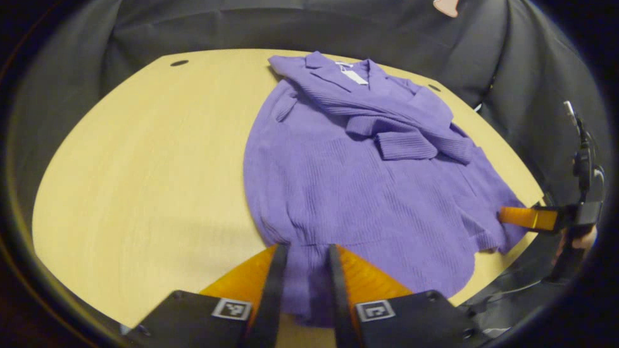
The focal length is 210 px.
(1) Camera-to-pixel (313, 212) range? Use centimeters.
Solution: About 20.9 cm
(2) Pick the nearer of pixel (479, 158) and pixel (385, 93).
Solution: Pixel (479, 158)
(3) Tell me how far it is between pixel (385, 93) and pixel (458, 237). Use centimeters.
Solution: About 42.8 cm
